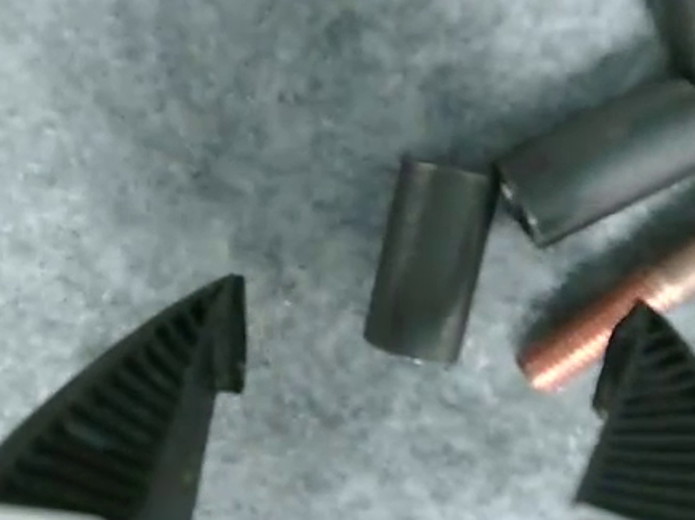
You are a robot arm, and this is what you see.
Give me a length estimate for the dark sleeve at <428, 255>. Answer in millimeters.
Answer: I make the dark sleeve at <428, 255> about 33 mm.
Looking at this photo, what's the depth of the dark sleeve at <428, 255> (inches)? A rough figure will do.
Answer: Estimated at 5 in.
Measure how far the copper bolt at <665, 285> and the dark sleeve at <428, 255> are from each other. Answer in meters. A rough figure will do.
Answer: Close to 0.04 m.
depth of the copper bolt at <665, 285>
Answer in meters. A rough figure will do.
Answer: Estimated at 0.12 m.
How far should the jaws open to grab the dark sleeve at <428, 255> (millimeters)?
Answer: Something like 17 mm.
